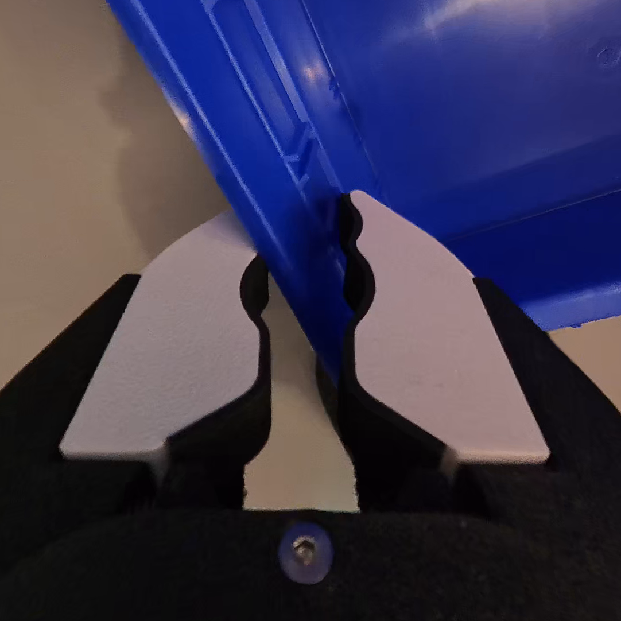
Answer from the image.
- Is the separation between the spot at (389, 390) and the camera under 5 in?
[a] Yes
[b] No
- [a] Yes
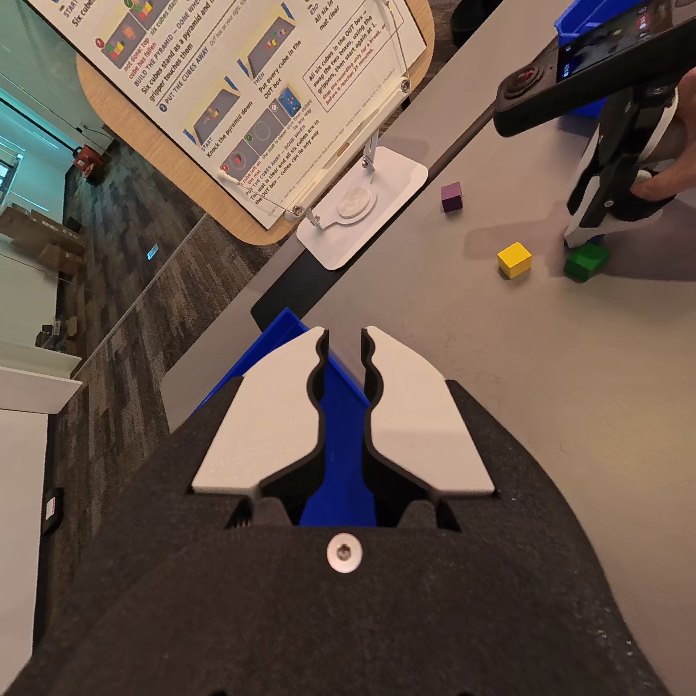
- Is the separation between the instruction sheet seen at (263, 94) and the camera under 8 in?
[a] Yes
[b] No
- [b] No
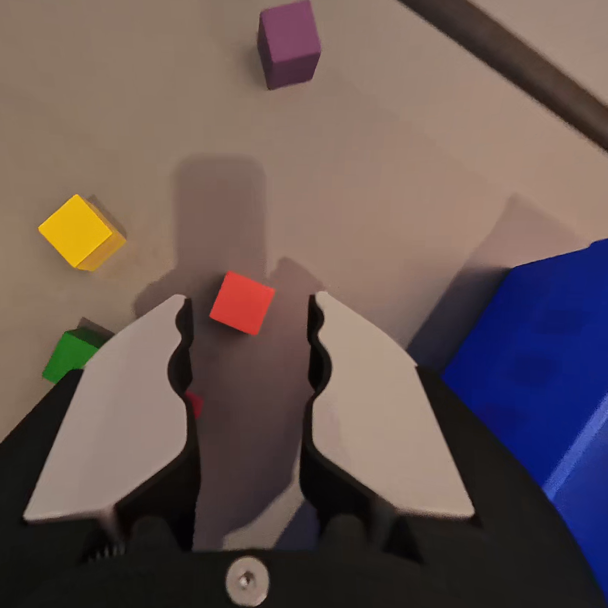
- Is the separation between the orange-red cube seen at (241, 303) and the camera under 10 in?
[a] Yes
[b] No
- [a] Yes
